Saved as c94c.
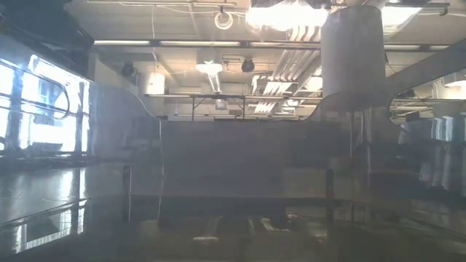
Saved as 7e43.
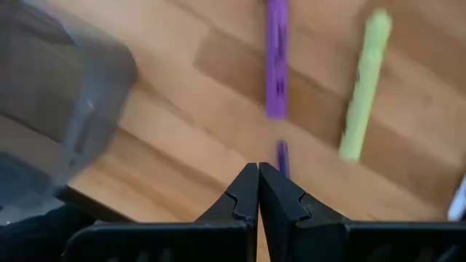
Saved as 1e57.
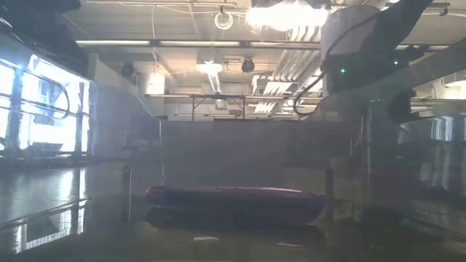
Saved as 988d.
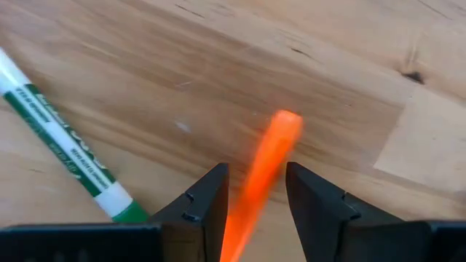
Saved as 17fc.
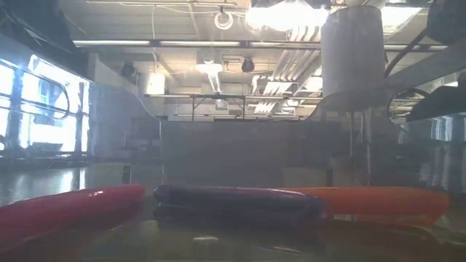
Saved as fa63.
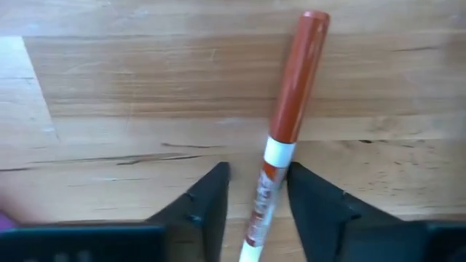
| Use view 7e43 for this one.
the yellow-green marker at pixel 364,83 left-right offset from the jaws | Right: 9.7 cm. |
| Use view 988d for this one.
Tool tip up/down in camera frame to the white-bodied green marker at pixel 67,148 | Up. |
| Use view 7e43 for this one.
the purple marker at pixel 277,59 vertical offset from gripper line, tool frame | Up: 4.3 cm. |
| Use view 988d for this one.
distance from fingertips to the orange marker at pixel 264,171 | 0.3 cm. |
